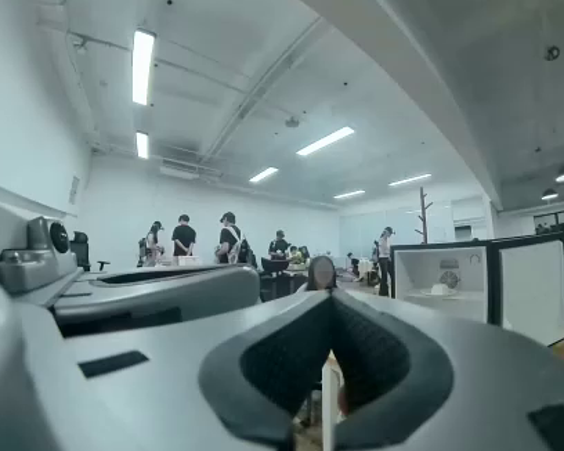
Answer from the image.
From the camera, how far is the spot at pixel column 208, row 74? 2.253 meters
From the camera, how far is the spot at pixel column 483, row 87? 1.606 meters
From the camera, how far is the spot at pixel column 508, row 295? 0.428 meters
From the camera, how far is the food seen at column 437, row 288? 0.755 meters
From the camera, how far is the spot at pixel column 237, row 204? 5.676 meters
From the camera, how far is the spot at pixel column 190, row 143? 4.291 meters
